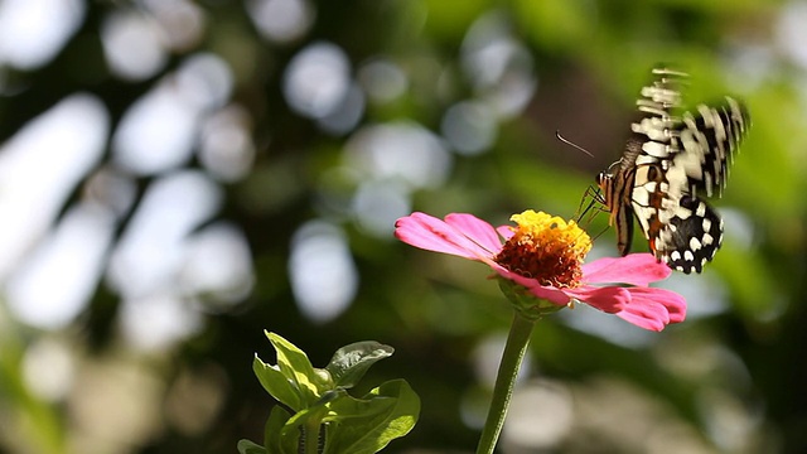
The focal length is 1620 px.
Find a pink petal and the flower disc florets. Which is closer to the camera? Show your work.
Pink petal: pixel (436, 236), depth ≈ 34.4 cm
Flower disc florets: pixel (546, 249), depth ≈ 38.0 cm
Depths: 34.4 < 38.0
Answer: pink petal
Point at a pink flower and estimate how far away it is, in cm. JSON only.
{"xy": [554, 264], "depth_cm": 38.0}
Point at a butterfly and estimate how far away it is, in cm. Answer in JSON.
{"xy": [672, 174], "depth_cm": 39.8}
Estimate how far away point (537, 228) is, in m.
0.38
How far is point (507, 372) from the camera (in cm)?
33.0
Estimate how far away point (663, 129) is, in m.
0.38
